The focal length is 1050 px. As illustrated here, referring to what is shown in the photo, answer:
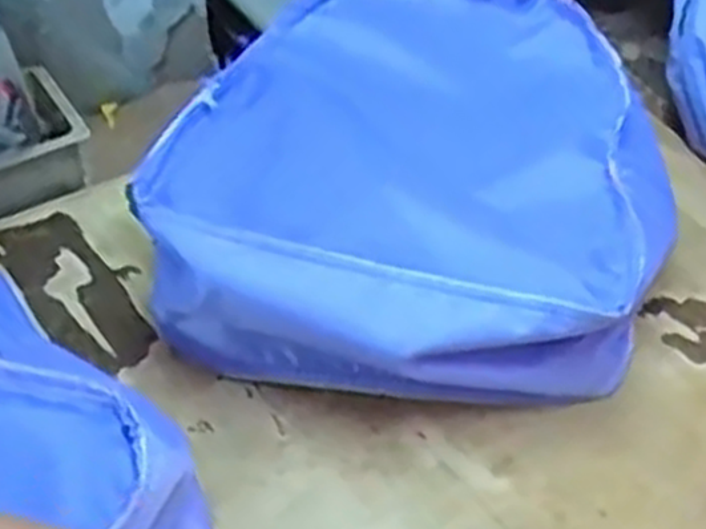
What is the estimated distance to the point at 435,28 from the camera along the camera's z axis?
2.599ft

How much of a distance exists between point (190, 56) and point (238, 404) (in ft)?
1.296

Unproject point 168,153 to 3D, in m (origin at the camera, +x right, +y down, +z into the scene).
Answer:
(-0.106, -0.064, 0.629)

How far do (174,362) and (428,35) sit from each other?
1.057 ft

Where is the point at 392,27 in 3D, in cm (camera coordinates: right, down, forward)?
(3.1, -17.6, 79.5)

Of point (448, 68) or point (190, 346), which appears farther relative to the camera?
point (448, 68)

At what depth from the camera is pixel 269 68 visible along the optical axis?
0.743 meters

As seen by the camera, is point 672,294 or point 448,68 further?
point 448,68

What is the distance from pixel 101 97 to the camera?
0.868 meters

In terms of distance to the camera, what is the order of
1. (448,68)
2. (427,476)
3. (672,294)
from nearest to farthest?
1. (427,476)
2. (672,294)
3. (448,68)

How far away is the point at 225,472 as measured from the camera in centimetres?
57.6

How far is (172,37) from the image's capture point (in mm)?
881

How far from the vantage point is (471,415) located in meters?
0.603

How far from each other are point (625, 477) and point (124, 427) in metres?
0.284

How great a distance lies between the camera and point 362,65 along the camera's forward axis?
76.6 cm

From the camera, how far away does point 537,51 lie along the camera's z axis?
76.1cm

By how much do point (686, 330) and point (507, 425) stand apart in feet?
0.464

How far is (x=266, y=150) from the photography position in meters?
0.634

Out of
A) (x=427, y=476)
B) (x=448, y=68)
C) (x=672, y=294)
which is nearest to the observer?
(x=427, y=476)

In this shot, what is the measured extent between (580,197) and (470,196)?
0.067 m

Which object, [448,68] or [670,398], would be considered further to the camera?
[448,68]

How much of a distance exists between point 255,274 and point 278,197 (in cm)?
5.3

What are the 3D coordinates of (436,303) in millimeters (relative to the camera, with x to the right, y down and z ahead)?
(44, 20, 546)
